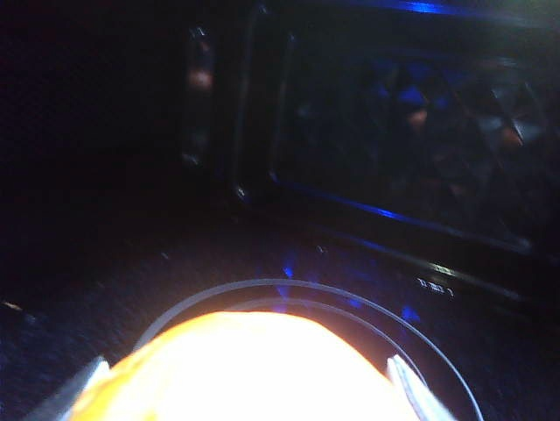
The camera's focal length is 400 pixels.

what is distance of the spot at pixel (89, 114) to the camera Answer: 0.258m
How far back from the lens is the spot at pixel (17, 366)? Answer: 0.167m
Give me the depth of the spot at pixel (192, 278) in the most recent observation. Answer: 0.253m
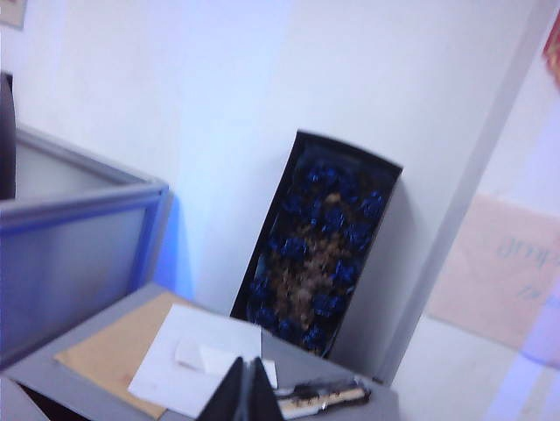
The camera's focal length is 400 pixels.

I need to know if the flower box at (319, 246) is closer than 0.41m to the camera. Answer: No
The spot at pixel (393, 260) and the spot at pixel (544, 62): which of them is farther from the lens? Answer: The spot at pixel (393, 260)
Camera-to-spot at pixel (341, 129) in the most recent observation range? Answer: 0.842m
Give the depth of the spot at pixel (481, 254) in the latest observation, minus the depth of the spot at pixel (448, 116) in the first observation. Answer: 0.304m
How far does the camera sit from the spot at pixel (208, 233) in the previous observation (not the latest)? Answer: 0.319m
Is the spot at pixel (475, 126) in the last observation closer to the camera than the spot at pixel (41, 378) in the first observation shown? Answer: No
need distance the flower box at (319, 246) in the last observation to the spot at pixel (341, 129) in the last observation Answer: 0.253m
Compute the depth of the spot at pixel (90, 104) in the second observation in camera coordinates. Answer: 1.010m
